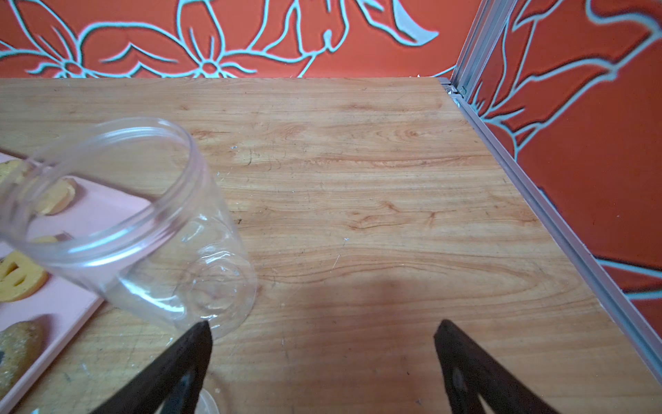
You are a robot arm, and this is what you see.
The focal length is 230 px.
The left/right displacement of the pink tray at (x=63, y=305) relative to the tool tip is nineteen centimetres to the left.
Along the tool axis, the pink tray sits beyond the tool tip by five centimetres.
